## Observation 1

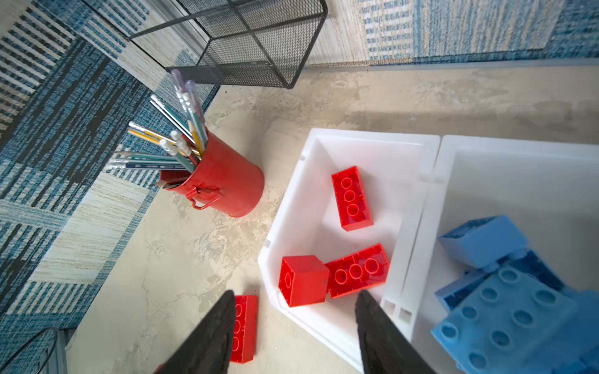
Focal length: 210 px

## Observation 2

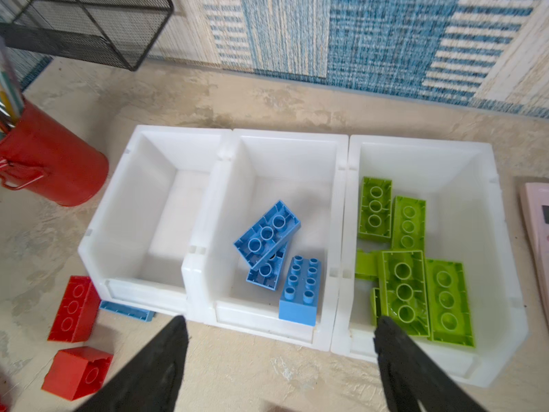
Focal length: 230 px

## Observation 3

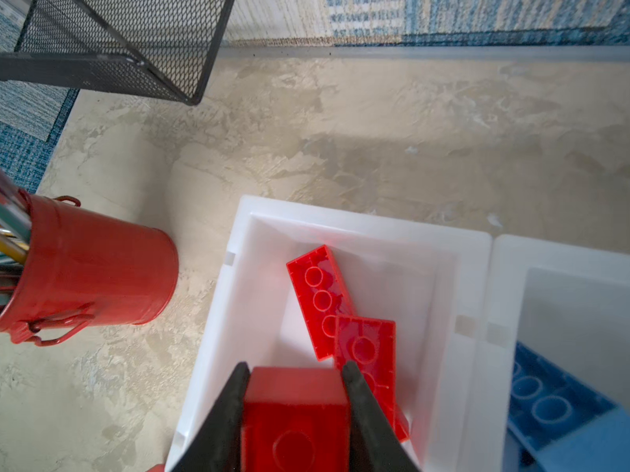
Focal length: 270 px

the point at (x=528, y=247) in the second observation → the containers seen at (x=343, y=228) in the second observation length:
21.0cm.
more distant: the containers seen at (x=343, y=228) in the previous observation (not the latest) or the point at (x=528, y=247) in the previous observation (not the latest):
The point at (x=528, y=247) in the previous observation (not the latest).
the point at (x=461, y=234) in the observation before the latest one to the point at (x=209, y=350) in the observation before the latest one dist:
27.0cm.
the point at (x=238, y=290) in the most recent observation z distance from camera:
14.4cm.
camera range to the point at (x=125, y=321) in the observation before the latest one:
27.3cm.
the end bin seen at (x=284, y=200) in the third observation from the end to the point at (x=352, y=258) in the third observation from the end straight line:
8.8cm.
